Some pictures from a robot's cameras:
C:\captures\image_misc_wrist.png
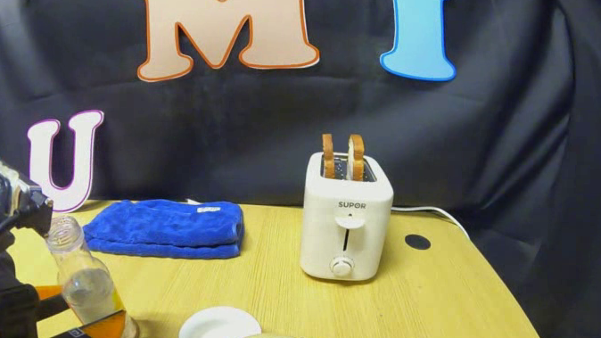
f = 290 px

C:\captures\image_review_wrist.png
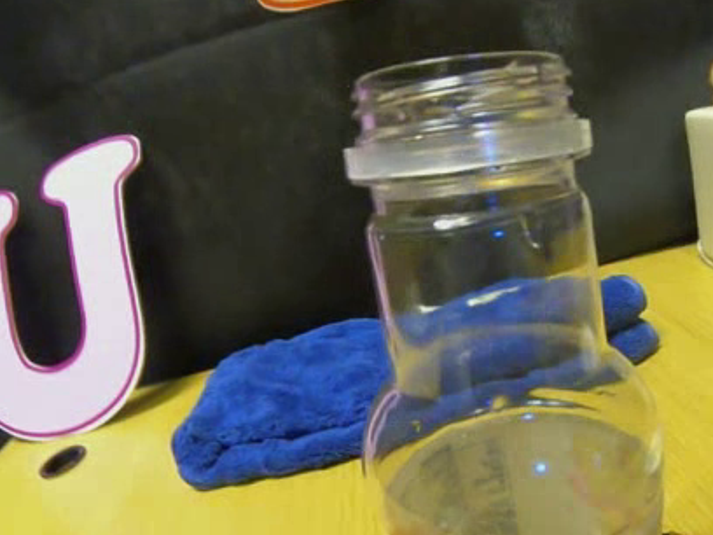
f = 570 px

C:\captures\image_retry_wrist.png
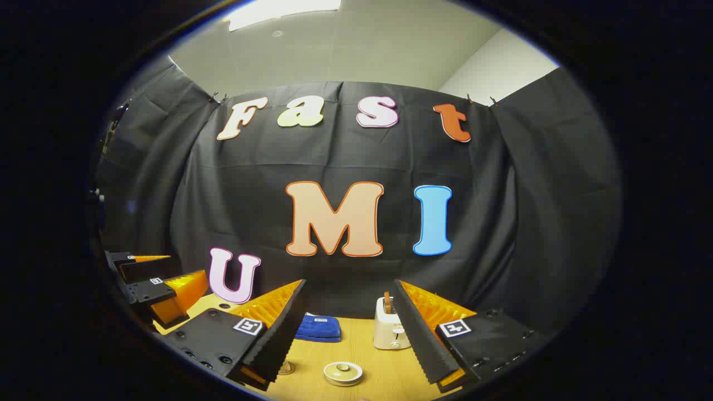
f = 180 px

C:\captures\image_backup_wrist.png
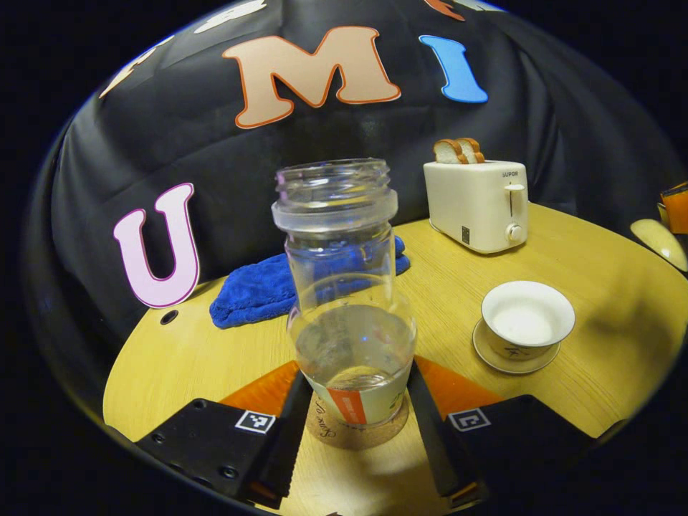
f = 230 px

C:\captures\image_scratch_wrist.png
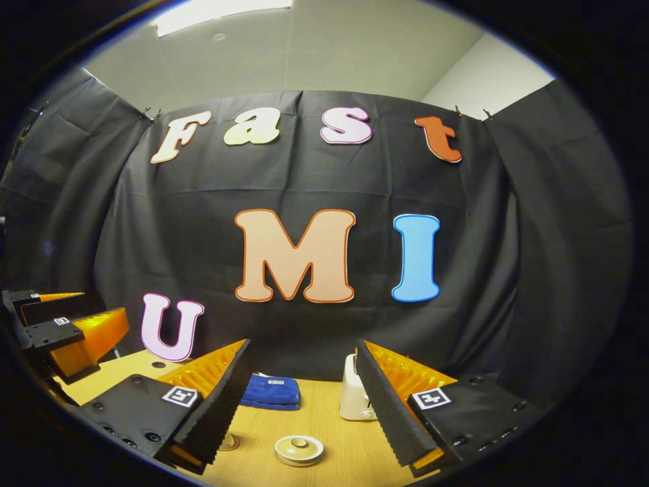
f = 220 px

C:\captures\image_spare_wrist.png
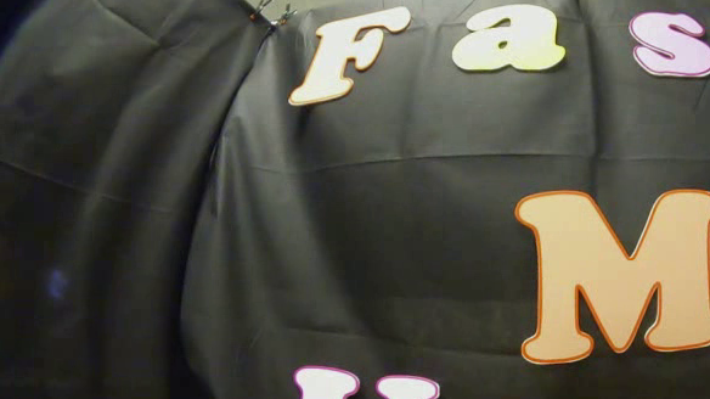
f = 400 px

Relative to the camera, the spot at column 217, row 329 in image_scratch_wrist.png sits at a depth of 66.7 centimetres.
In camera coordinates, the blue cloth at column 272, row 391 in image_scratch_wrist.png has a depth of 48.3 centimetres.
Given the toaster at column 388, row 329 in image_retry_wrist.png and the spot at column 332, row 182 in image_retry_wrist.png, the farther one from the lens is the spot at column 332, row 182 in image_retry_wrist.png.
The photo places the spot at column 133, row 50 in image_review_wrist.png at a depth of 45.7 centimetres.
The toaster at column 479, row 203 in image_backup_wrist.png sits 28.4 centimetres from the camera.
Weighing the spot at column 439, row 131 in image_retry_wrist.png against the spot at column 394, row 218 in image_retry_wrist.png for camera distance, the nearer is the spot at column 394, row 218 in image_retry_wrist.png.
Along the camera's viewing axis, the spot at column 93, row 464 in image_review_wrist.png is 42.5 centimetres out.
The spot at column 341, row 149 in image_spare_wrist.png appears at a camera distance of 81.4 centimetres.
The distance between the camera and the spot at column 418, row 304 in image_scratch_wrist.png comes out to 65.1 centimetres.
